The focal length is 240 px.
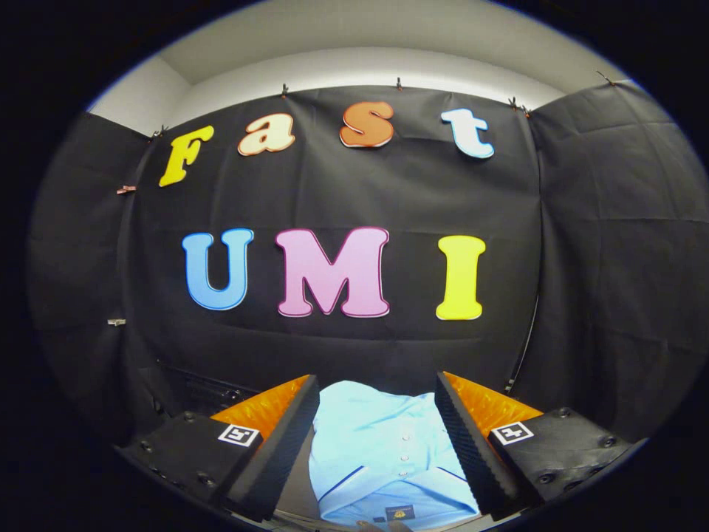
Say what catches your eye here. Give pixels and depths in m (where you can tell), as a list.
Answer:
- thin cable [524, 352]
- folded light-blue shirt [380, 450]: 0.231 m

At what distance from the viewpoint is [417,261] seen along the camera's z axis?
2.306 feet

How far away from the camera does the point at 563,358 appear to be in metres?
0.467

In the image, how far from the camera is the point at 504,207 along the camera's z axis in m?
0.676

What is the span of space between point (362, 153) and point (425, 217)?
0.329m

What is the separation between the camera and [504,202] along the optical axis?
2.217ft

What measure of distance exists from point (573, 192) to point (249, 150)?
1.166 metres

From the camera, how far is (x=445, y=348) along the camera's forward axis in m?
0.677

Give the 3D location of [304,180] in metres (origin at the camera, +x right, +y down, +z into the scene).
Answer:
(-0.171, -0.325, 0.751)

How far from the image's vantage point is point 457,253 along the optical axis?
685 millimetres

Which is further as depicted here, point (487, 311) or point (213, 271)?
point (213, 271)

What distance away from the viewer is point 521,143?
656mm

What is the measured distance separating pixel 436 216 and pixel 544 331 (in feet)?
1.847

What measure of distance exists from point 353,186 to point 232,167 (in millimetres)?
499

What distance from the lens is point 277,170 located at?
30.01 inches

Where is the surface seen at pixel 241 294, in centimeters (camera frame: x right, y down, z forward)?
(-38.0, 10.4, 74.6)
